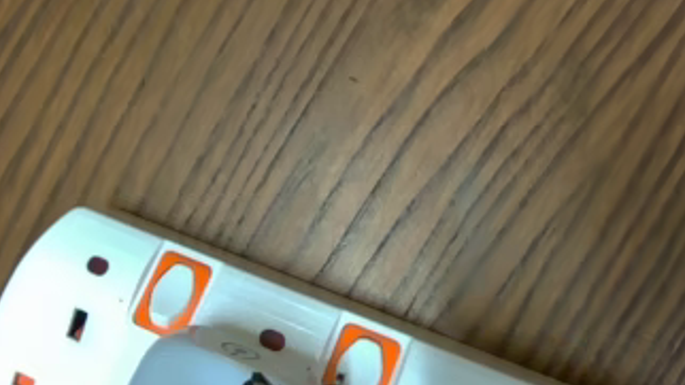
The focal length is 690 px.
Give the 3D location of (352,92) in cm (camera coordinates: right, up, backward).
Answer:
(0.3, 2.9, -20.3)

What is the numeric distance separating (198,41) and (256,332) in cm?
9.4

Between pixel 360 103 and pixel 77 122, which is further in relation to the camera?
pixel 77 122

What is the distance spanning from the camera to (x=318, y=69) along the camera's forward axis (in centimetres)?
20.5

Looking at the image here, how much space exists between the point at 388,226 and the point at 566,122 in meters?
0.056

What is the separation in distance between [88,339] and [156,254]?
30 millimetres

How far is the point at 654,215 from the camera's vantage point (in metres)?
0.183

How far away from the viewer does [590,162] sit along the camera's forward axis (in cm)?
18.7

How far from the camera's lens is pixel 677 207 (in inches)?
7.17

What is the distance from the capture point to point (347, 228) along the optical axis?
0.658ft

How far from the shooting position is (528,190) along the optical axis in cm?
19.0

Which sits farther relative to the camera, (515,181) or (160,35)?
(160,35)

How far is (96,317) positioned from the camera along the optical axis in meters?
0.188

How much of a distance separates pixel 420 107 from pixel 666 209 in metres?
0.070

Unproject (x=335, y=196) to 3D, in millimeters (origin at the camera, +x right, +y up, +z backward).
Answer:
(-2, -1, -202)

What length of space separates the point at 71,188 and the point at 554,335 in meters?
0.154

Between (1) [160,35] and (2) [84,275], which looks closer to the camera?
(2) [84,275]

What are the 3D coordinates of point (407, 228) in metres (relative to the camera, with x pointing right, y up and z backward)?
(0.018, -0.010, -0.197)

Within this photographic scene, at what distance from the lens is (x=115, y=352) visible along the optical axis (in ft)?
0.612

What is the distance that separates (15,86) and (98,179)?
47 mm

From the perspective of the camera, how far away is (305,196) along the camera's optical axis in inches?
8.02
